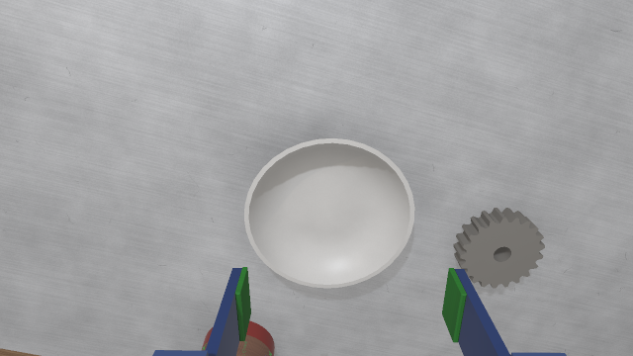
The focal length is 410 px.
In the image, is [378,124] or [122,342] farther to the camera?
[122,342]

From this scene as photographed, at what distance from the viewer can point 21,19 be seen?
0.235m

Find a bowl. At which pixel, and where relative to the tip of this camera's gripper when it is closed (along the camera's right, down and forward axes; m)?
(329, 213), offset (-0.002, -0.016, 0.136)

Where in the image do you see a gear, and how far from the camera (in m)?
(493, 237), 0.283 m

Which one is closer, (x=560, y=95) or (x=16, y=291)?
(x=560, y=95)

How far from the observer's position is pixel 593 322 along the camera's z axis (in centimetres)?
33.5

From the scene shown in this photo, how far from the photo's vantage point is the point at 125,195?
0.281 metres

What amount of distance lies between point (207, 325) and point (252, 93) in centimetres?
19.3

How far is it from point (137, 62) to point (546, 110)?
10.09 inches

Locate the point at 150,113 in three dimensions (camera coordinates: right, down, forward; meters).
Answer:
(-0.105, -0.041, 0.258)

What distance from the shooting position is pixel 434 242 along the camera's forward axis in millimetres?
301

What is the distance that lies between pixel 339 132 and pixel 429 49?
0.074 meters

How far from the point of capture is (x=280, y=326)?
33.1 centimetres

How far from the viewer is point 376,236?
28.7cm

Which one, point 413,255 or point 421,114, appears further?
point 413,255

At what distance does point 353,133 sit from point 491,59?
9.4 centimetres

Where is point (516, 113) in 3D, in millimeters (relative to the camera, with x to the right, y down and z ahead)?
(129, -42, 263)

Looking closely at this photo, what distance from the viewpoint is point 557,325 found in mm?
336

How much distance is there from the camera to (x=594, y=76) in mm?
254
